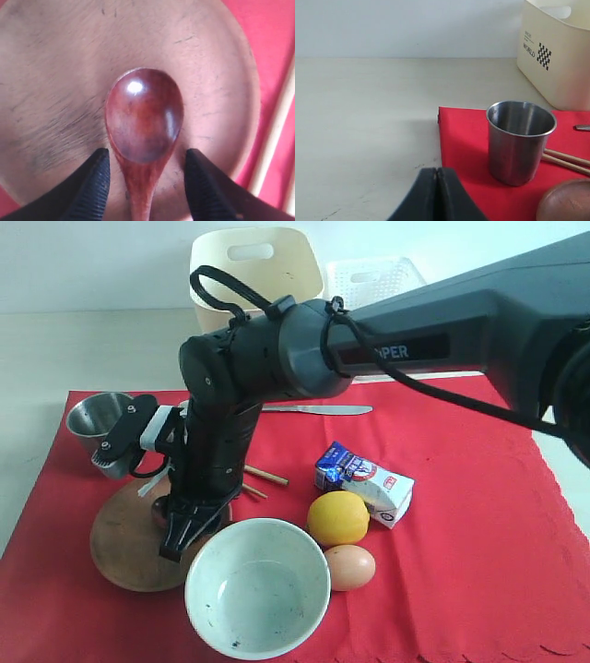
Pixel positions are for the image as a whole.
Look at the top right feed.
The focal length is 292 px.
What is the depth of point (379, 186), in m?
0.347
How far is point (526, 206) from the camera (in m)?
0.315
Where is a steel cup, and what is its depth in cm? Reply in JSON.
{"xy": [521, 139], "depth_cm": 30.1}
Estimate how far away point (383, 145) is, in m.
0.409
